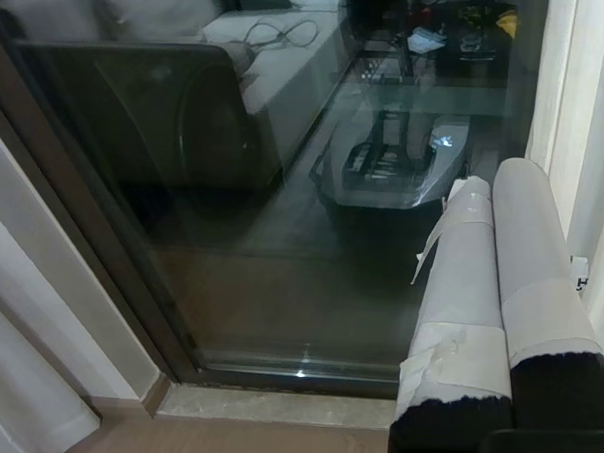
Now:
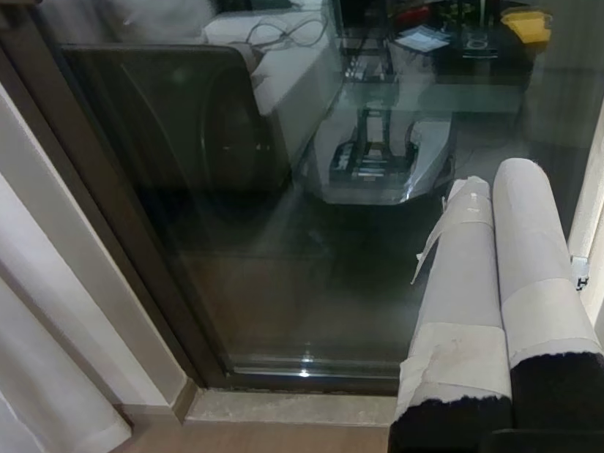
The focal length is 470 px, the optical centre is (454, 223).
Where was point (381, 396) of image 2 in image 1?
[350, 397]
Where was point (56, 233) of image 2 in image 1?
[19, 226]
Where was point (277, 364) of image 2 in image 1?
[253, 361]
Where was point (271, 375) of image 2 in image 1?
[245, 372]
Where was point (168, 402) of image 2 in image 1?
[139, 396]
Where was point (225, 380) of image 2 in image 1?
[197, 375]
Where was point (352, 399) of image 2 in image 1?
[321, 400]
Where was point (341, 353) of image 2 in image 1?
[310, 353]
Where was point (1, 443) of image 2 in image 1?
out of view
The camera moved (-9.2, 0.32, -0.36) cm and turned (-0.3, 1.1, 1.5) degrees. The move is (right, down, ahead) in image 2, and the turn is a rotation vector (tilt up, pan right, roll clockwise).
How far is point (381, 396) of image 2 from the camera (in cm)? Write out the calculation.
Same point in image 1: (350, 397)
Lens distortion: small
Corrected for the turn = (350, 397) rotated by (0.3, -1.1, -1.5) degrees = (345, 398)
Shift in x = 345 - 381 = -36 px
Pixels from centre = 345 - 454 = -109 px
Depth = (focal length × move right - pixels from centre × move ahead) / shift = (470 × (-9.2) - (-109) × (-0.36)) / (-36) = (-4324 - 39.24) / (-36) = -4363.24 / (-36) = 121.2 cm
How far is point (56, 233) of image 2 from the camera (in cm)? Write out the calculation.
Same point in image 1: (19, 226)
Lens distortion: too large to triangulate
Depth ≈ 79.9 cm
